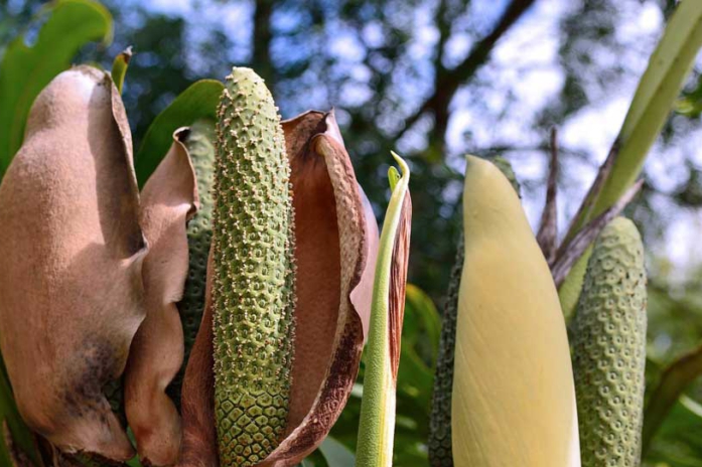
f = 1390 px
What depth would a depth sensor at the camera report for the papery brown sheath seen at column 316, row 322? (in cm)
71.3
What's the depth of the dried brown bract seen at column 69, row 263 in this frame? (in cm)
68.3
